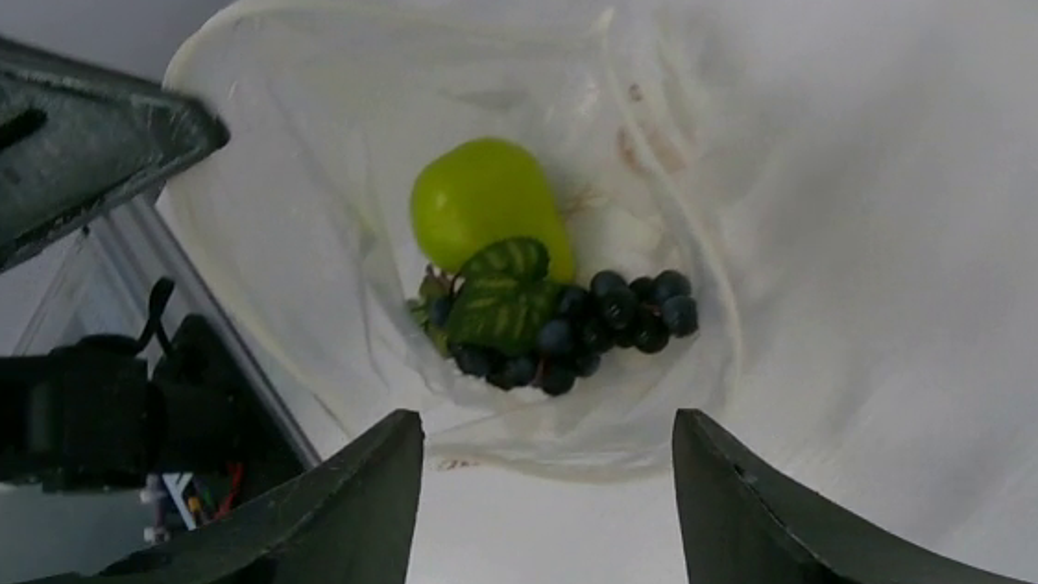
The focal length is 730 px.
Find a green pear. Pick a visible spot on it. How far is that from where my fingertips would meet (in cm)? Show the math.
Where the fingertips would meet: at (546, 424), depth ~ 14.9 cm
Green pear: at (482, 200), depth ~ 35.1 cm
Forward = object depth - fingertip depth = 35.1 - 14.9 = 20.2 cm
Right of the fingertips ~ -3.6 cm
Down from the fingertips ~ -8.1 cm
Straight-line distance = sqrt(forward**2 + right**2 + down**2) = sqrt(20.2**2 + (-3.6)**2 + (-8.1)**2) = 22.1 cm
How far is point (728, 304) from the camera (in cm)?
34.4
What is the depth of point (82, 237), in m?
0.68
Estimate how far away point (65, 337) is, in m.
0.68
